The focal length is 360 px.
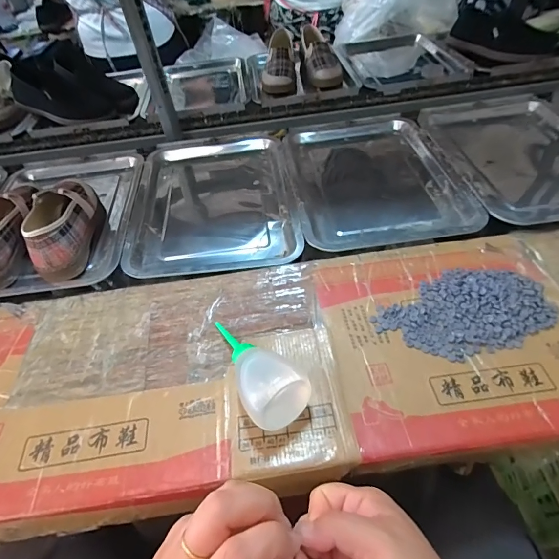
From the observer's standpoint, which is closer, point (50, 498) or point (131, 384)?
point (50, 498)

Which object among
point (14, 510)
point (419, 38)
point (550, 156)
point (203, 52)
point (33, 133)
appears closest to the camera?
point (14, 510)

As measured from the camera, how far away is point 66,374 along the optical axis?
0.43 metres

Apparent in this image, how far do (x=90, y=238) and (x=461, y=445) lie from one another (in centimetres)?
57.4

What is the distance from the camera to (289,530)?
0.670 ft

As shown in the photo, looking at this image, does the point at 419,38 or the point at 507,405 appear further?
the point at 419,38

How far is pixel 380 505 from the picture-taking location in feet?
0.84

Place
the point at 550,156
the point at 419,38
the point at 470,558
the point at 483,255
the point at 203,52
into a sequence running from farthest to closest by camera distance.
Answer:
1. the point at 203,52
2. the point at 419,38
3. the point at 550,156
4. the point at 483,255
5. the point at 470,558

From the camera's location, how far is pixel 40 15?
68.78 inches

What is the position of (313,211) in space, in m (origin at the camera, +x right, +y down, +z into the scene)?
(0.054, -0.109, 0.584)

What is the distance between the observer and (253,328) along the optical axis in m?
0.45

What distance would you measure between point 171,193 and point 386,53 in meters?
1.10

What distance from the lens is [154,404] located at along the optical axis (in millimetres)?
394

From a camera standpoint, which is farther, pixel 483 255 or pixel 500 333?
pixel 483 255

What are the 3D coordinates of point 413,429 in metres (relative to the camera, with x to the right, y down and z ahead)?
(0.130, 0.146, 0.354)

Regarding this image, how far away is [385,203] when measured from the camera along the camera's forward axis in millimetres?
611

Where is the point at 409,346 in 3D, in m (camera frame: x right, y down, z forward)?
(0.148, 0.076, 0.416)

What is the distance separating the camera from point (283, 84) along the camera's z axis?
941 mm

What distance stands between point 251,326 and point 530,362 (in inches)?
12.35

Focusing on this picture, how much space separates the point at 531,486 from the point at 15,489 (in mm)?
793

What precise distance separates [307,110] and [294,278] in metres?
0.58

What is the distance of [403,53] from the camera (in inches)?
51.30

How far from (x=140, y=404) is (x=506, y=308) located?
0.43m
